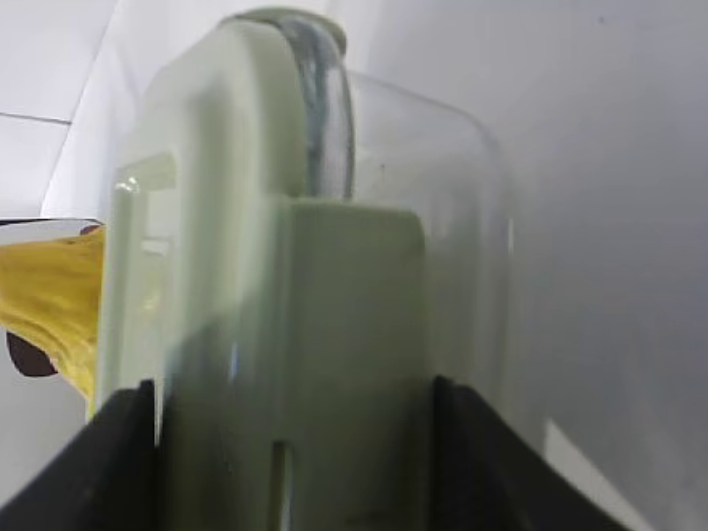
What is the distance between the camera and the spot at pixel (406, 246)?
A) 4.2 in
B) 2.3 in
A
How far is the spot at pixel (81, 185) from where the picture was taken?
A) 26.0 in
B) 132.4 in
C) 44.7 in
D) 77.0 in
A
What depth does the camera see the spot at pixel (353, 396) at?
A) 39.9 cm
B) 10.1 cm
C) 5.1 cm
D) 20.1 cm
B
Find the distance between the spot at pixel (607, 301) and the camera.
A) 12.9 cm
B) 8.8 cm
A
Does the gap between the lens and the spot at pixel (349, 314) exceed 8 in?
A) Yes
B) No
B
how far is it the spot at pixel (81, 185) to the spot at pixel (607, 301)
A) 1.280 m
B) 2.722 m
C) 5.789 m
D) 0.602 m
D
